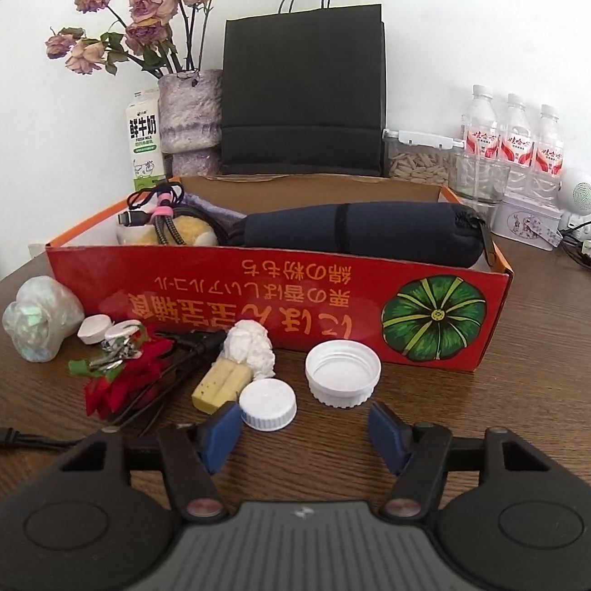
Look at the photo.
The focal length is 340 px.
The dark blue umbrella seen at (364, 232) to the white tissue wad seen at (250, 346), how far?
around 8.9 centimeters
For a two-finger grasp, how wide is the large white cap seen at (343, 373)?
around 4.1 centimeters
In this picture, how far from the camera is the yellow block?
around 17.7 centimeters
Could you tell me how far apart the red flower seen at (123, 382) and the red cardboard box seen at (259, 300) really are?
around 8.9 centimeters
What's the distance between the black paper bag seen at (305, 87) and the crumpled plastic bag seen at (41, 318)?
around 45.0 centimeters
